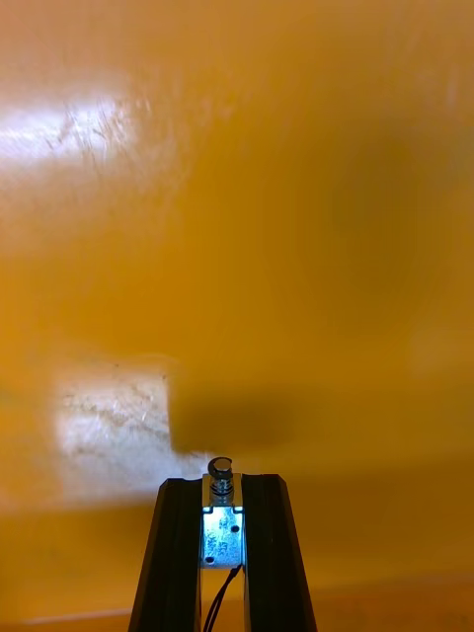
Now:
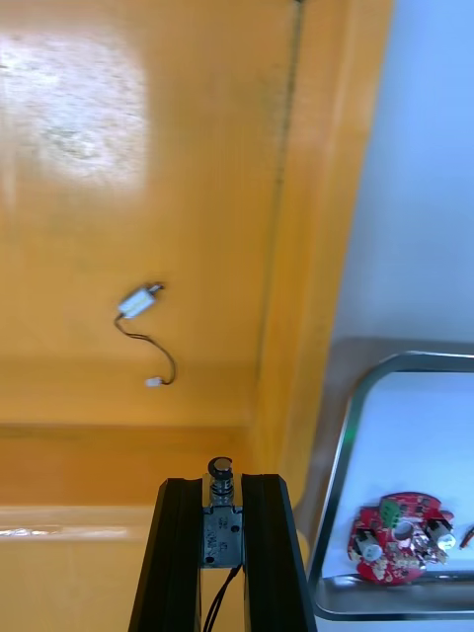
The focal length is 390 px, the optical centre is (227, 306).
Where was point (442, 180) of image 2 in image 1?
out of view
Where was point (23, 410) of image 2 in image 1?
[330, 566]
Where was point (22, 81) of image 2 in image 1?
out of view
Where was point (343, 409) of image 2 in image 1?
out of view
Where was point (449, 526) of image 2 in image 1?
out of view
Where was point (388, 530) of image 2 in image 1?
out of view
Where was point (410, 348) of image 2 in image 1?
out of view
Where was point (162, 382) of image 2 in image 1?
out of view
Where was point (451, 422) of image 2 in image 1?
out of view
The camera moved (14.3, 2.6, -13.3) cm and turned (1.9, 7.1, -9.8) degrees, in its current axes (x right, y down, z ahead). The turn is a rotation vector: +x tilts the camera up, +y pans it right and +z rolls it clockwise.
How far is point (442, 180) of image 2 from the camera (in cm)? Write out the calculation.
In image 1: out of view, so can't triangulate
Depth by eye ≈ 23.4 cm
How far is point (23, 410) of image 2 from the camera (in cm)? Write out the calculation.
In image 1: (330, 566)
Lens distortion: small
Corrected for the turn = (330, 566) rotated by (-1.9, -7.1, 9.8) degrees = (235, 590)
Parallax in x = 235 − 23 = 212 px
Pixels from centre = 235 − 227 = 8 px
Depth = (focal length × move right − pixels from centre × move ahead) ÷ parallax = (390 × 14.3 − 8 × (-13.3)) ÷ 212 = (5577 − (-106.4)) ÷ 212 = 5683.4 ÷ 212 = 26.8 cm
